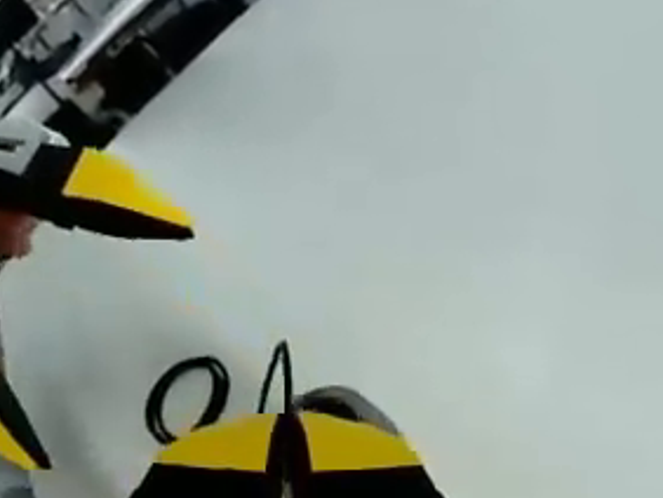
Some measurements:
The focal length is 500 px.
Prompt: What distance separates the point at (x=647, y=398) from the point at (x=22, y=337)?
[A] 8.1in [B] 16.3in
Response: [B]

Prompt: Taking depth into account, what's the distance between the point at (x=5, y=27) and the point at (x=62, y=271)?
[A] 67.2in [B] 116.0in
Response: [B]

Prompt: Compared with the point at (x=5, y=27), is the point at (x=339, y=175) farther from the camera?
[A] Yes [B] No
Response: [B]

Prompt: Find the real distance, not the image one, between the point at (x=137, y=210) and the point at (x=257, y=294).
[A] 1.9in [B] 3.6in
Response: [B]

